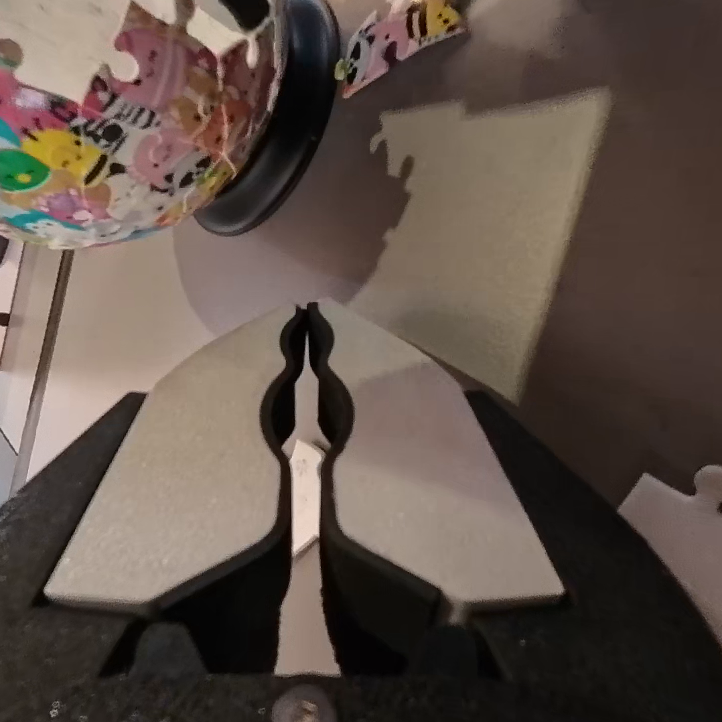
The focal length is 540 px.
How far does pixel (215, 524) lie from the point of view of this shot? Tell me briefly.
=> Pixel (215, 524) sits about 7.1 cm away.
Measure pixel (147, 374) to pixel (279, 503), straight line. Tell me briefly.
=> Just about 17.7 cm.
Is pixel (74, 128) less than 4.5 cm from the camera?
=> No
From this vantage point, how far off is pixel (272, 560)? Tell me briefly.
=> Close to 7.0 cm.
I'd like the distance from the camera to pixel (644, 43). Tell me briefly.
=> Pixel (644, 43) sits about 10.9 cm away.
